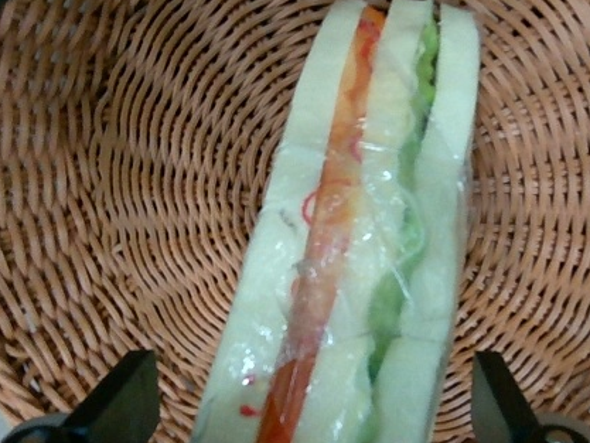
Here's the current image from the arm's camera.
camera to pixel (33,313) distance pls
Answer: roughly 0.225 metres
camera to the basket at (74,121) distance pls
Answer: roughly 0.226 metres
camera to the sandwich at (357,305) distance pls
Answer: roughly 0.120 metres
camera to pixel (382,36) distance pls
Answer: roughly 0.155 metres
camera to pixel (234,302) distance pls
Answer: roughly 0.126 metres
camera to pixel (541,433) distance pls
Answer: roughly 0.105 metres
